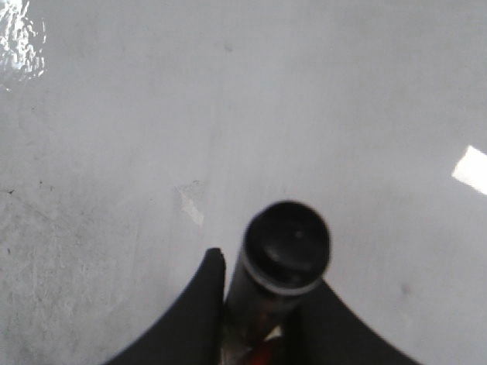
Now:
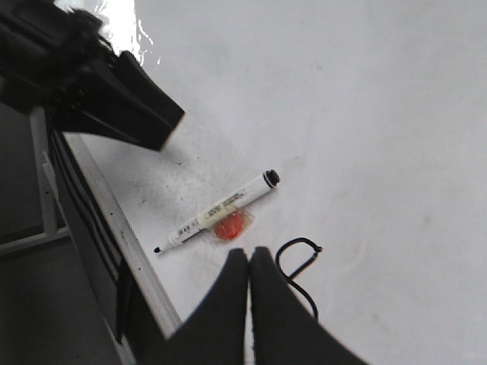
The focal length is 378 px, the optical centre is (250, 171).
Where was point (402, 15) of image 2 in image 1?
out of view
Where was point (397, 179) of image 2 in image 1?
[350, 217]
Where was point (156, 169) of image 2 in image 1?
out of view
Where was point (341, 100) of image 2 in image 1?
[262, 95]
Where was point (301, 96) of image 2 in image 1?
[203, 88]
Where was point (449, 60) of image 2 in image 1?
[415, 37]
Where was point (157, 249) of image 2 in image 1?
out of view
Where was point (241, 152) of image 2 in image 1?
[110, 173]
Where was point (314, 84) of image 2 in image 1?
[222, 70]
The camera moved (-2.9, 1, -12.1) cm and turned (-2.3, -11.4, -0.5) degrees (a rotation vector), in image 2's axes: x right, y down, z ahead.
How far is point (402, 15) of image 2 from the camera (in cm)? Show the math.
Match in image 1: out of view, so can't triangulate
Estimated depth ≈ 32.8 cm
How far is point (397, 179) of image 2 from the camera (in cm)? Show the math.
Match in image 1: (350, 217)
Lens distortion: small
Corrected for the turn = (350, 217) rotated by (2.3, 11.4, 0.5) degrees = (435, 206)
Shift in x = 435 - 397 = 38 px
Pixels from centre = 435 - 250 = 185 px
Depth = (focal length * move right - pixels from centre * move ahead) / shift = (378 * (-2.9) - 185 * (-12.1)) / 38 = (-1096.2 - (-2238.5)) / 38 = 1142.3 / 38 = 30.1 cm
